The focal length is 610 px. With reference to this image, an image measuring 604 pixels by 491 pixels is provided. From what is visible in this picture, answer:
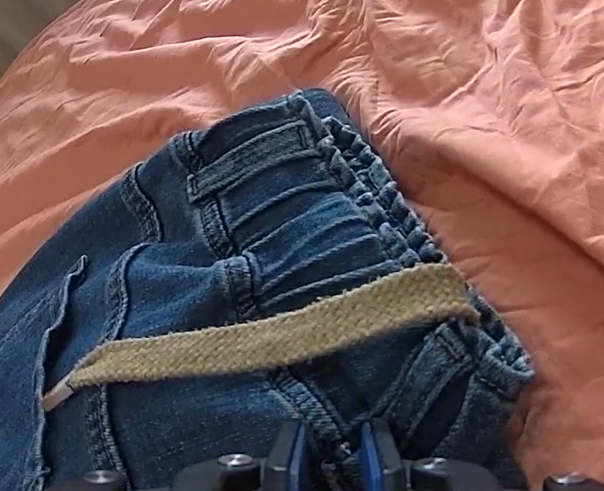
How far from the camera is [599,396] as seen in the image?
15.6cm

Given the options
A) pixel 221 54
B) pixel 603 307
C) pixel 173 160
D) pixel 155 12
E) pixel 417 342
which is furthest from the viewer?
pixel 155 12

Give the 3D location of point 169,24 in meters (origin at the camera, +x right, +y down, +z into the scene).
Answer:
(-0.135, -0.223, 0.583)

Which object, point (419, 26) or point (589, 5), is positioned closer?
point (589, 5)

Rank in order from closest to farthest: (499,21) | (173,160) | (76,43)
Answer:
1. (173,160)
2. (499,21)
3. (76,43)

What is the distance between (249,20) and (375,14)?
0.494 ft

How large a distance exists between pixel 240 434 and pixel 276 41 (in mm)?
320

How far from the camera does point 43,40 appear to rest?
1006 millimetres

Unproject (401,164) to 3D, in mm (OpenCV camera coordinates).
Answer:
(42, -35, 260)

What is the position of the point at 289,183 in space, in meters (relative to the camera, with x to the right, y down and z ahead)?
(-0.005, -0.023, 0.229)

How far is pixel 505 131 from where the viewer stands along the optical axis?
234 mm

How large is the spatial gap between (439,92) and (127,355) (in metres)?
0.195

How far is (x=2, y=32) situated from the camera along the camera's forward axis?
1.607m

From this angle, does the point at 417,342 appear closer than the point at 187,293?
Yes

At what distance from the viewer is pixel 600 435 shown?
149 mm

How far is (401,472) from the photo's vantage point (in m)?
0.097

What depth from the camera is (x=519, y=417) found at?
16.9 cm

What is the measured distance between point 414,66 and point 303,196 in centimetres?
12.5

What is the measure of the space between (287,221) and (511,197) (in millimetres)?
82

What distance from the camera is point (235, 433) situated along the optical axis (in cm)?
15.2

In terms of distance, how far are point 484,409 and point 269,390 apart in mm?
54

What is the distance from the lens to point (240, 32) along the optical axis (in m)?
0.456

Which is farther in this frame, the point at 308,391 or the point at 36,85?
the point at 36,85
